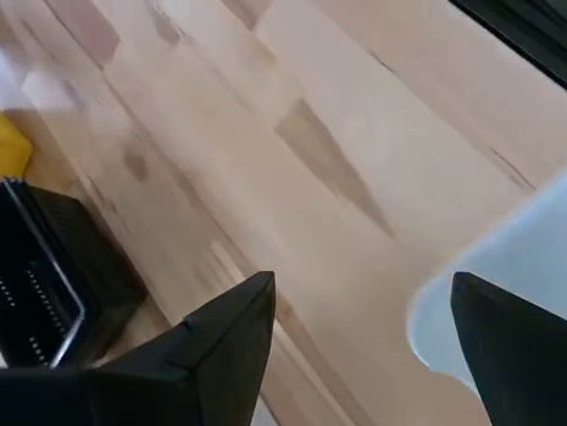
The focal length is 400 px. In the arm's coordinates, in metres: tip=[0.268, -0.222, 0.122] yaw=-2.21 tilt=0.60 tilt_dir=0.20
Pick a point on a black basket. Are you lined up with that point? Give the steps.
Black basket: pixel (70, 287)
Spot straight below the gripper: (459, 263)
Error right in the picture: about -0.266 m
Error up in the picture: about -0.021 m
Picture right, in the arm's axes = (cos(yaw), sin(yaw)) = (cos(-2.21), sin(-2.21)) = (-0.597, -0.803)
Picture up, in the arm's axes = (-sin(yaw), cos(yaw)) = (0.803, -0.597)
Move = error right * picture right + error up * picture up = -0.266 * (-0.597, -0.803) + (-0.021) * (0.803, -0.597) = (0.142, 0.226) m
New position = tip + move = (0.268, -0.222) + (0.142, 0.226) = (0.410, 0.004) m
Length of the move = sqrt(0.142^2 + 0.226^2) = 0.267 m
Lined up (within 0.02 m)? 0.267 >= 0.02, so no
